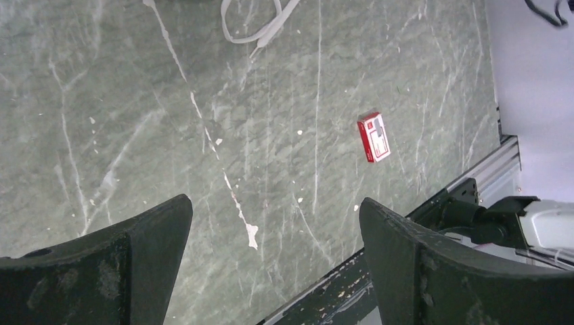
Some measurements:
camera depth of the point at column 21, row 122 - 10.3 in
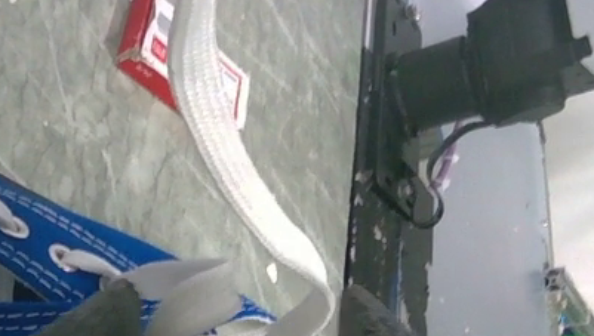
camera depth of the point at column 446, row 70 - 18.8 in
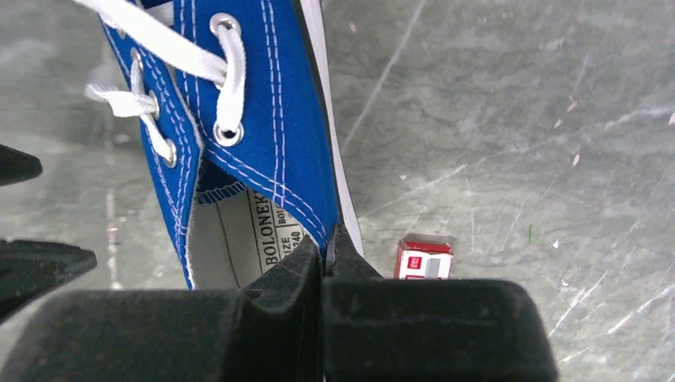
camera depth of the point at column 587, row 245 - 10.6 in
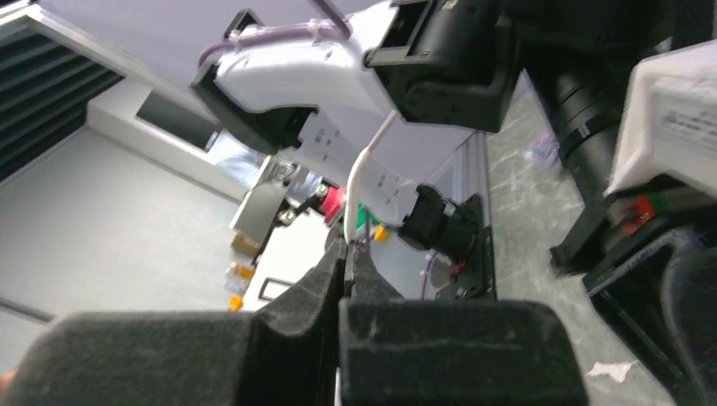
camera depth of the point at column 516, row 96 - 27.0 in
